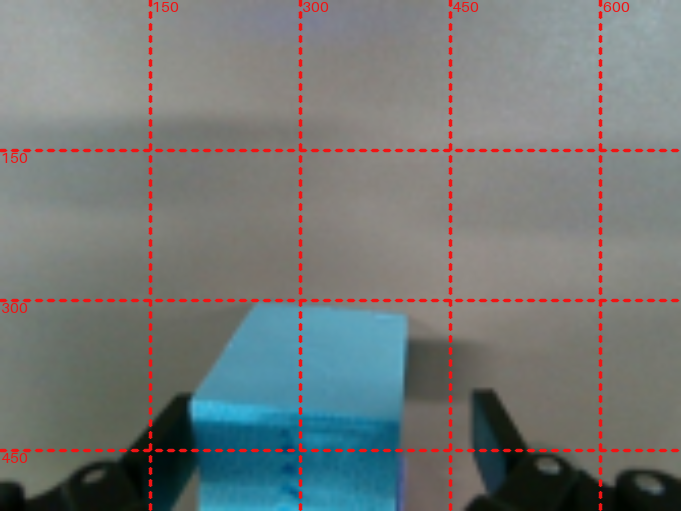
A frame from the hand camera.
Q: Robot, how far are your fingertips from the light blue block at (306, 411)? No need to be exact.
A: About 4 centimeters.
